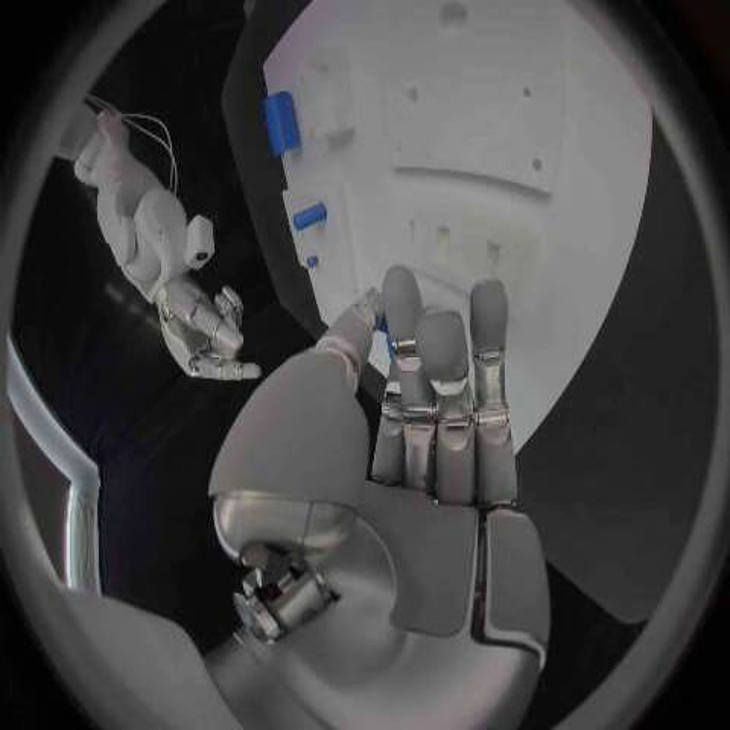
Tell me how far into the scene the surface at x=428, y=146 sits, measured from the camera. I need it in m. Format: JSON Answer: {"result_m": 0.098}
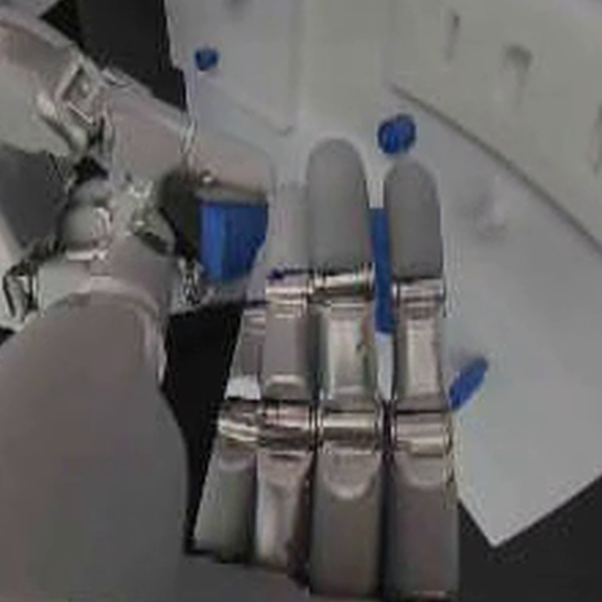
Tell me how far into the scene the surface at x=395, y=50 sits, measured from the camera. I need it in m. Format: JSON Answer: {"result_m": 0.153}
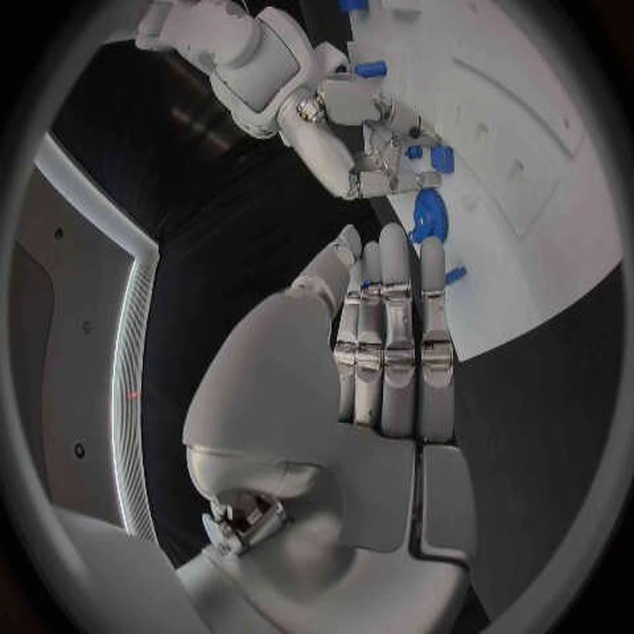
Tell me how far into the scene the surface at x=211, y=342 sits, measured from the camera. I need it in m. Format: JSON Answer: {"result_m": 0.776}
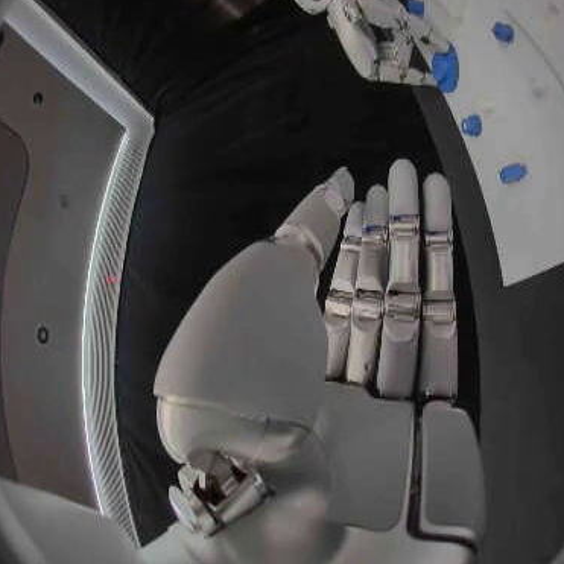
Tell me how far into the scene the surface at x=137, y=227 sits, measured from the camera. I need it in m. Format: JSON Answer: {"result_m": 1.153}
